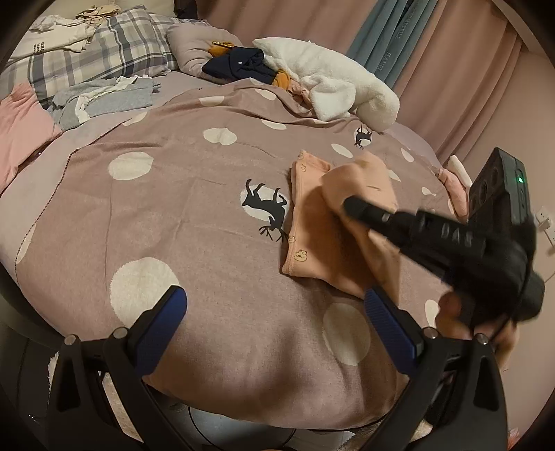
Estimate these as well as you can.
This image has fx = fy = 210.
**The spot at pixel (327, 47) — depth? No need to be exact. Don't use digits.**
one hundred one centimetres

**From where this photo was taken, how far away is the spot at pixel (318, 369)? No need to be exact. Don't use digits.**
sixteen centimetres

**For this image, determine the depth of the spot at pixel (355, 89). No need to be exact. Don't use digits.**
fifty-seven centimetres

**For this image, determine the depth of the spot at pixel (379, 371). No need to be exact. Don't use digits.**
seventeen centimetres

**Tell me the distance between the spot at pixel (294, 403) and the spot at pixel (355, 89). No need to be exact. Don't use digits.**
seventy-eight centimetres

**Which is closest to the camera between the spot at pixel (385, 391) and the spot at pixel (294, 403)?**
the spot at pixel (294, 403)

**How far does the spot at pixel (252, 99) lie from the point of view of this shot? No need to be exact. Don't use digits.**
forty-eight centimetres

